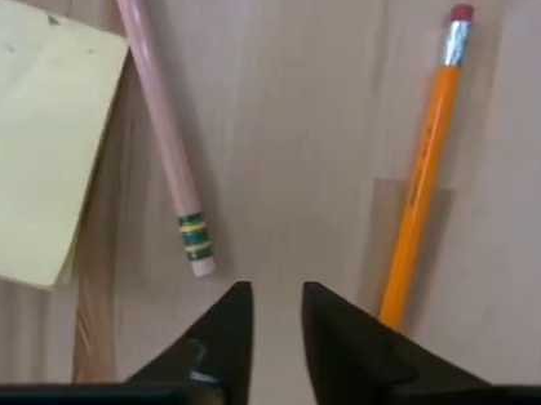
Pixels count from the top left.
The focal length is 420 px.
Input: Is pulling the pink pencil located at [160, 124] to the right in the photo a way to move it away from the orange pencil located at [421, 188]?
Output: no
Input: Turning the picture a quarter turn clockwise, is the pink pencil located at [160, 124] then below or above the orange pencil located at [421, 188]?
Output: above
